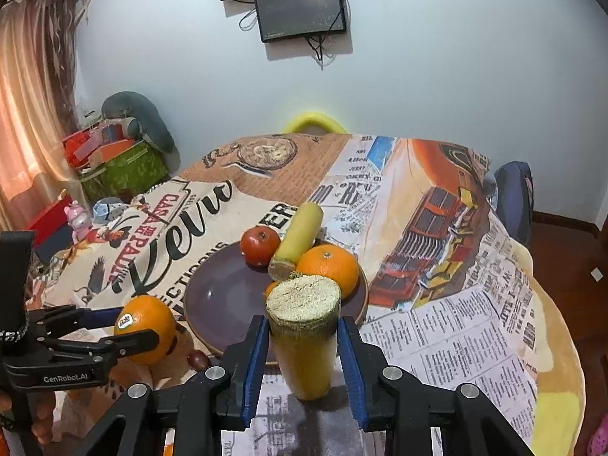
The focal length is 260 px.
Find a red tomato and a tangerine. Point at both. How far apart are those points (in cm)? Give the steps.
Red tomato: pixel (260, 242), depth: about 29.3 cm
Tangerine: pixel (325, 260), depth: about 25.2 cm
Gap in the image plane: about 7.3 cm
Depth gap = 29.3 - 25.2 = 4.1 cm
Straight-line distance = sqrt(gap in the image plane^2 + depth gap^2) = sqrt(7.3^2 + 4.1^2) = 8.4 cm
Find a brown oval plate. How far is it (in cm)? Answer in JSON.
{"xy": [224, 292], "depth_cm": 28.6}
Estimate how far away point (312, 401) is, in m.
0.193
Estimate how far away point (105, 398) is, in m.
0.189
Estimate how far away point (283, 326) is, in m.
0.108
